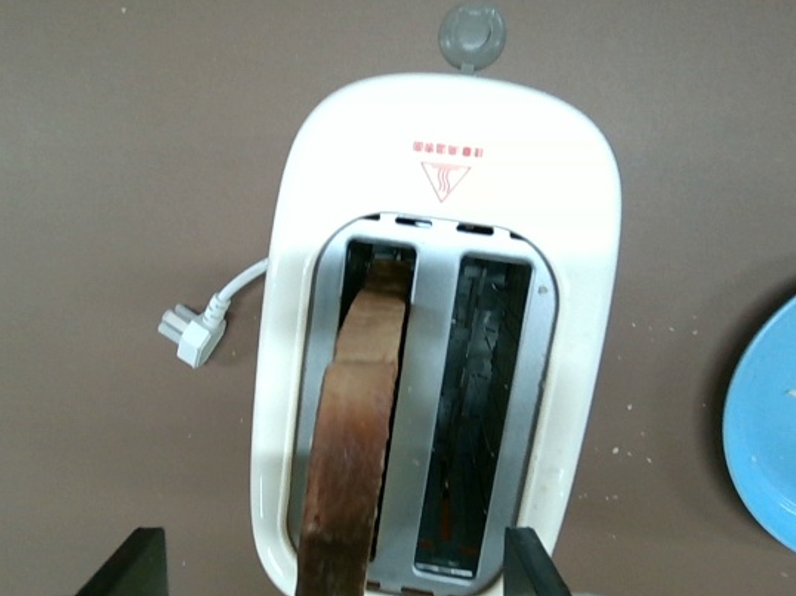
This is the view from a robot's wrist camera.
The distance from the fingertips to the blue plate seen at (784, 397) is 0.318 m.
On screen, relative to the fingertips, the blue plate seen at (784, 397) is higher.
